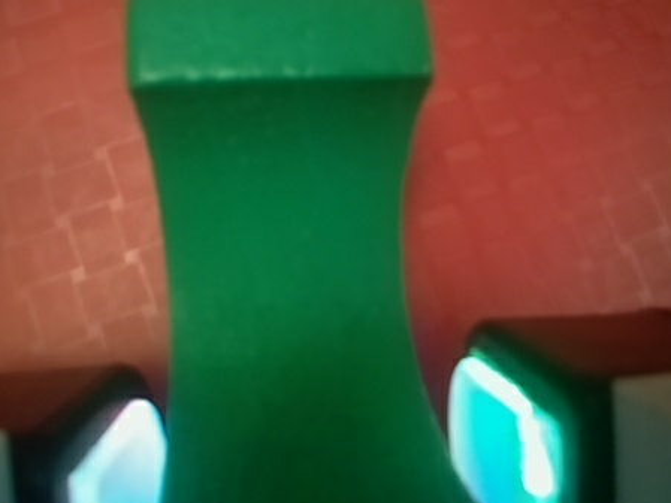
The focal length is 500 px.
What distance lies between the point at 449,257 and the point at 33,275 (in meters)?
0.062

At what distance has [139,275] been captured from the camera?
0.071 m

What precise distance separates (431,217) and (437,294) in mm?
12

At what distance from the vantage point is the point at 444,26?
82 mm

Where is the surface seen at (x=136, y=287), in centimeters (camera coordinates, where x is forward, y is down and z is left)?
(7.1, 0.5, 2.9)

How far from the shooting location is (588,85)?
0.084 m

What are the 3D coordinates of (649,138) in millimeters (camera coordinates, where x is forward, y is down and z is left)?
(85, -20, -55)

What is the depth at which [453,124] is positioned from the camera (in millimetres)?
80

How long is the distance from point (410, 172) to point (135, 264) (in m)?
0.044

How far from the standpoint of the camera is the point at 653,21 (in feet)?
0.289

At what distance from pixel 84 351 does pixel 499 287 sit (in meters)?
0.063

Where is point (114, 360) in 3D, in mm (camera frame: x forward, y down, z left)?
(69, 16, 32)

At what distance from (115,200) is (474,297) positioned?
5.6cm

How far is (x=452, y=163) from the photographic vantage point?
7.9 cm

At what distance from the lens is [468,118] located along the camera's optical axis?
0.081m

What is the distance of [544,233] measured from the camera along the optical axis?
0.080m

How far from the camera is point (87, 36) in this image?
0.241 ft
